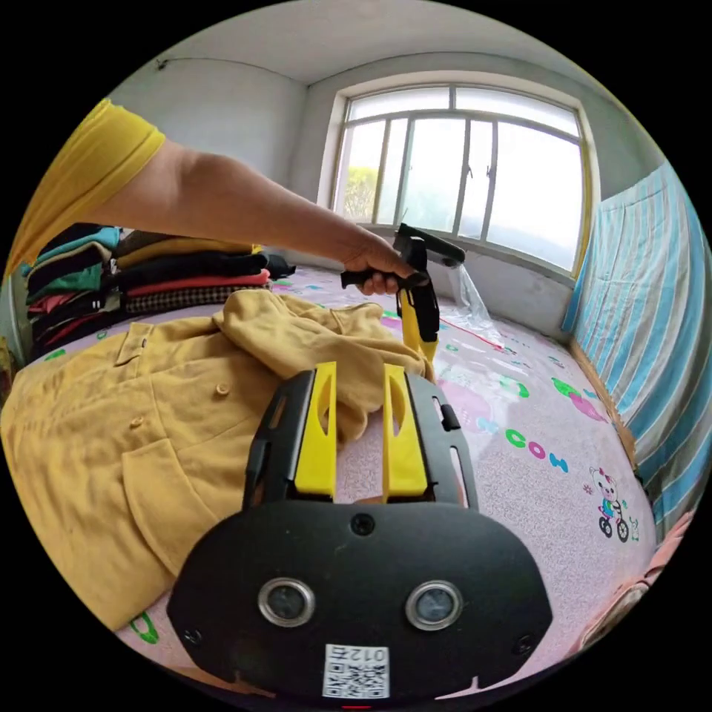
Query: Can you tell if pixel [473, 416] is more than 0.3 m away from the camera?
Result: yes
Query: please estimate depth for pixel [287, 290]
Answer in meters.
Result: Its depth is about 1.180 m.
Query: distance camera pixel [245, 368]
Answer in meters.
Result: About 0.386 m.
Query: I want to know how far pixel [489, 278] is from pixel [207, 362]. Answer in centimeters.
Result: About 212.5 cm.
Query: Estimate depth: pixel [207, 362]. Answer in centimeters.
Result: Pixel [207, 362] sits about 37.5 cm away.
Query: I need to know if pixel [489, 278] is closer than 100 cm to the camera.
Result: no
